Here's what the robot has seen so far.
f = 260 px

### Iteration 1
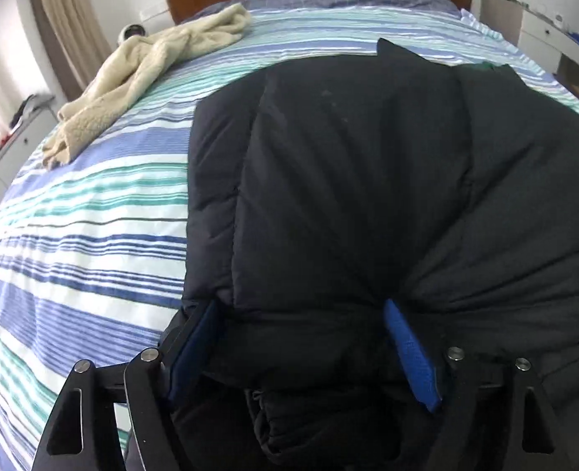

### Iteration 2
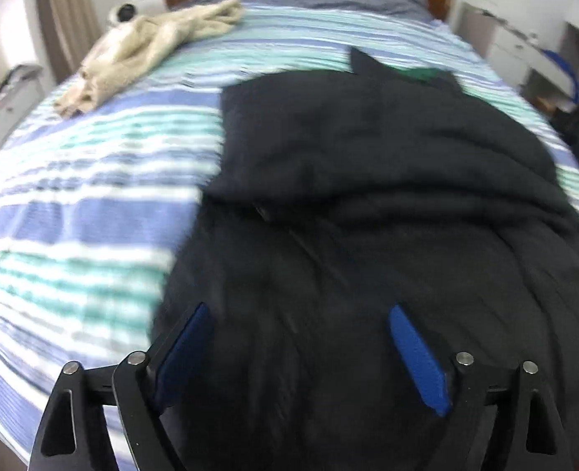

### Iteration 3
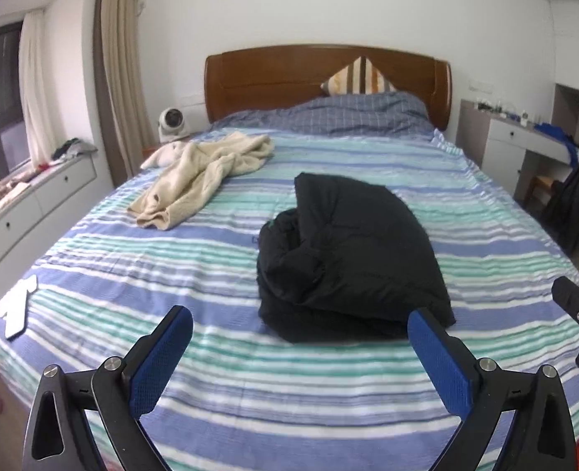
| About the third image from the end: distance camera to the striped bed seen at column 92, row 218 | 7.2 inches |
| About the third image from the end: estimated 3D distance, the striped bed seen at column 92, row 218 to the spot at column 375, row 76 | 9.7 inches |
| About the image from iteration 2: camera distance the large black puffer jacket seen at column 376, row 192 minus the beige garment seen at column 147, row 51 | -8.1 inches |
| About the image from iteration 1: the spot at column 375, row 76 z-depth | 4.7 inches |
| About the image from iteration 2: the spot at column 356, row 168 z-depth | 5.8 inches |
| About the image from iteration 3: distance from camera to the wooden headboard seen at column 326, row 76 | 60.1 inches |
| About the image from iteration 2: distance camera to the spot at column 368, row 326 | 4.6 inches |
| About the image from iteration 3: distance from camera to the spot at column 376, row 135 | 50.2 inches |
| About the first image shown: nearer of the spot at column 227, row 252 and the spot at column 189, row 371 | the spot at column 189, row 371 |
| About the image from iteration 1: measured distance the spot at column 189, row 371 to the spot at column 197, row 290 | 1.6 inches |
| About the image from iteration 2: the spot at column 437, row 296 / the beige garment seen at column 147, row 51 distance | 23.4 inches |
